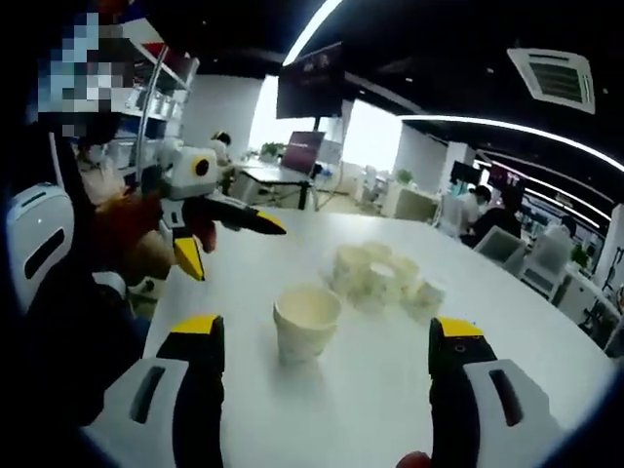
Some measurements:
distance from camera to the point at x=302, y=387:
0.20 m
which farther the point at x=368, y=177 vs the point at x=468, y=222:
the point at x=368, y=177
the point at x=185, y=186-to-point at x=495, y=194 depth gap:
2.12 m
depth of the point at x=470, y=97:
2.49 m
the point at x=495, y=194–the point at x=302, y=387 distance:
3.46 m
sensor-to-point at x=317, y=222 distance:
0.77 m
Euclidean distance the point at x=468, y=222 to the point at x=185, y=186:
2.63 m
